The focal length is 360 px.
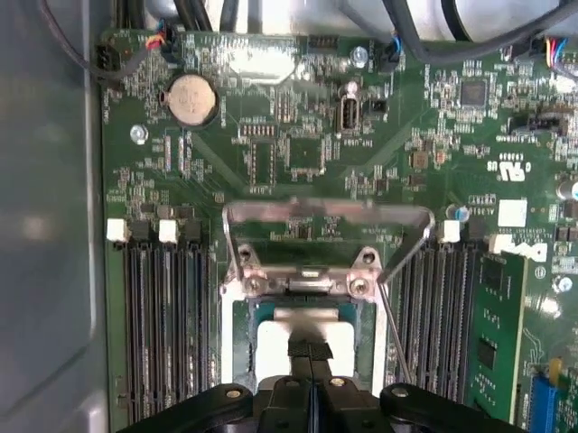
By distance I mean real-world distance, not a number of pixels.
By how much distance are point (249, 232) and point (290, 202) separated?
0.90 inches

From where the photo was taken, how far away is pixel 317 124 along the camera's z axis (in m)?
0.159

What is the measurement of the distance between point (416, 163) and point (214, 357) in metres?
0.128

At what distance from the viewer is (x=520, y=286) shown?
0.440ft

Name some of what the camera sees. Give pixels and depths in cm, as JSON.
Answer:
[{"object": "open socket", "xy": [246, 319], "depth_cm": 16.4}, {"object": "thin lever", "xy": [395, 331], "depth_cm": 16.7}, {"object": "green memory stick", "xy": [496, 335], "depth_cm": 14.7}, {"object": "cpu", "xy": [293, 333], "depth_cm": 15.6}]

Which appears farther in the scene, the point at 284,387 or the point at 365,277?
the point at 365,277

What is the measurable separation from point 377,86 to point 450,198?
6.1 centimetres

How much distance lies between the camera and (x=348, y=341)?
15.8 cm

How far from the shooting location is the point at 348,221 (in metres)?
0.163

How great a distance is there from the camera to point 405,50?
156 mm

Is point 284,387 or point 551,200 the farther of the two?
point 551,200

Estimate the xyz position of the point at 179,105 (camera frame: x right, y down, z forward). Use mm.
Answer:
(-46, -49, 150)

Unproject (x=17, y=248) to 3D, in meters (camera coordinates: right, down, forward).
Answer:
(-0.085, 0.009, 0.110)

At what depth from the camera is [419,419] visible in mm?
98

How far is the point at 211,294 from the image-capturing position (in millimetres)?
163

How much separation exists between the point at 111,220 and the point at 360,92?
11.8 centimetres

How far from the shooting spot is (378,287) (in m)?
0.165
